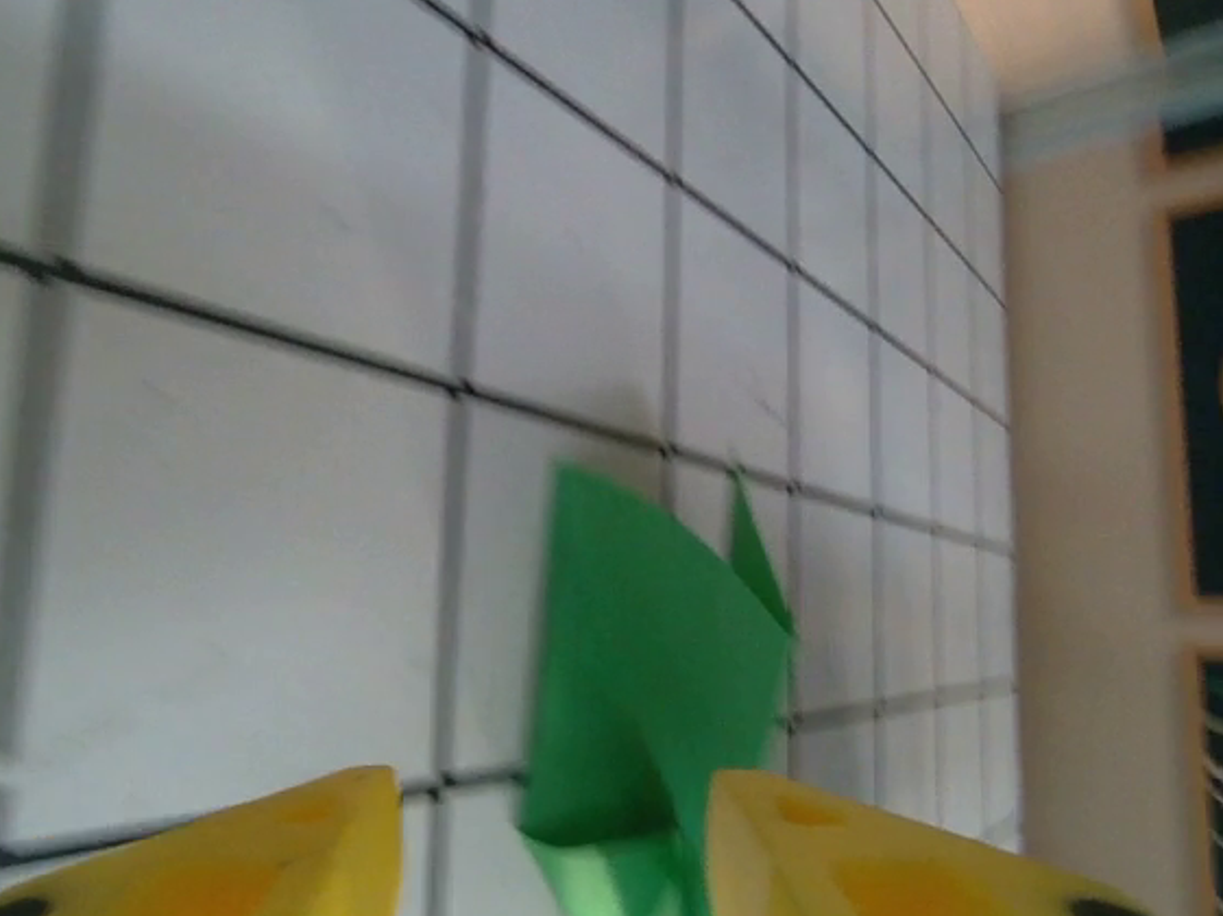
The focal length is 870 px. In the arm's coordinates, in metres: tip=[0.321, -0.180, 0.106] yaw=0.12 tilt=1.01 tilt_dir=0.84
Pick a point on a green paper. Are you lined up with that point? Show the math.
Green paper: pixel (666, 637)
Going straight down, the gripper lands at: (135, 726)
Gap right in the picture ~ 0.159 m
Gap up in the picture ~ 0.013 m
Picture right, in the arm's axes = (cos(yaw), sin(yaw)) = (cos(0.12), sin(0.12)) = (0.993, 0.120)
Picture up, in the arm's axes = (-sin(yaw), cos(yaw)) = (-0.120, 0.993)
Move = gap right * picture right + gap up * picture up = 0.159 * (0.993, 0.120) + 0.013 * (-0.120, 0.993) = (0.156, 0.032) m
New position = tip + move = (0.321, -0.180) + (0.156, 0.032) = (0.477, -0.148) m
Distance to move = sqrt(0.156**2 + 0.032**2) = 0.159 m
Lined up (within 0.02 m)? 0.159 >= 0.02, so no
